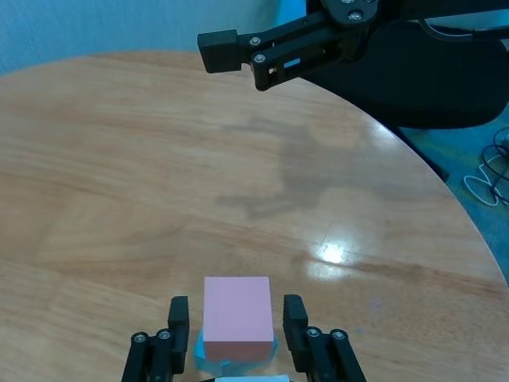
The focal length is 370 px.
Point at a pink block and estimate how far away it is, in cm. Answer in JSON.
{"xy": [238, 308], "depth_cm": 16.2}
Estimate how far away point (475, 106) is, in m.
0.90
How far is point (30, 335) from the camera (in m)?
0.25
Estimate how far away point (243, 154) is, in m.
0.34
